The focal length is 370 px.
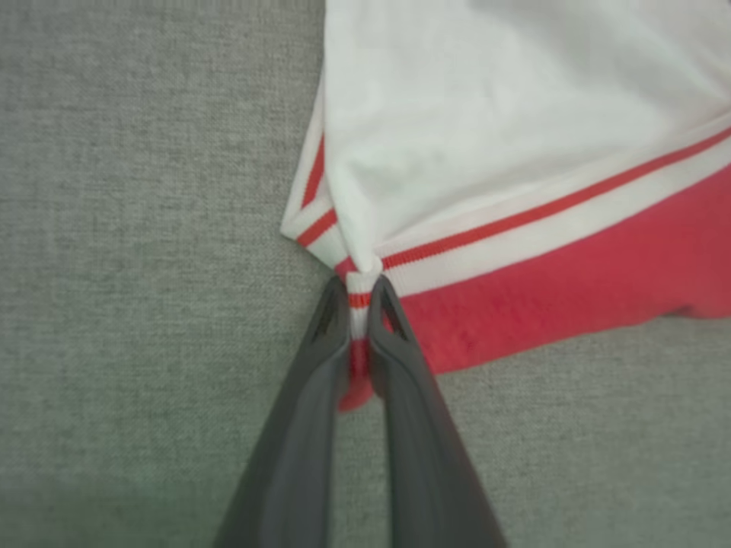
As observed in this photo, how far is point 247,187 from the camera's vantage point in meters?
0.098

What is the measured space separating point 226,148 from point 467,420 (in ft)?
0.334

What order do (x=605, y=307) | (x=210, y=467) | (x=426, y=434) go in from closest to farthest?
(x=426, y=434), (x=210, y=467), (x=605, y=307)

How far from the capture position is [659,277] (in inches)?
4.70

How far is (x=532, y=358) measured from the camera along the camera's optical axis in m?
0.113

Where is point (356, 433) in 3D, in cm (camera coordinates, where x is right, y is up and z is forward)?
(-0.2, -4.4, 10.3)

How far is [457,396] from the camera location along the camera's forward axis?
10.9 cm

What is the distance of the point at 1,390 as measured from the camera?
0.277 feet

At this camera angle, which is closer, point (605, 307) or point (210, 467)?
point (210, 467)

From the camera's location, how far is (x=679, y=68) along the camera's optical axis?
0.388 feet

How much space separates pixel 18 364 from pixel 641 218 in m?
0.182

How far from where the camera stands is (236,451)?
0.315 feet

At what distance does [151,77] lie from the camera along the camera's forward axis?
9.4cm

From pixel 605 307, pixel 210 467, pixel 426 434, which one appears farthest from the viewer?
pixel 605 307

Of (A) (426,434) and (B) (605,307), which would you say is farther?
(B) (605,307)

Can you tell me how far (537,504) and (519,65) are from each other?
0.133 m

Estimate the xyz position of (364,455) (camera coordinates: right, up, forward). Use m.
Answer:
(0.000, -0.050, 0.103)

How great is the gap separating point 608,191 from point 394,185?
0.229 ft

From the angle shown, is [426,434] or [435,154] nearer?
[426,434]

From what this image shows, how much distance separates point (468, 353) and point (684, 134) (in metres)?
0.103

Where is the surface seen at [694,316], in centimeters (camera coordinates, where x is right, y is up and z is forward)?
(10.8, -1.4, 12.4)

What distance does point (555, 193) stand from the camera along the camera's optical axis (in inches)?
4.52

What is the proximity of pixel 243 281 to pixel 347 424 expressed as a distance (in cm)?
4.8
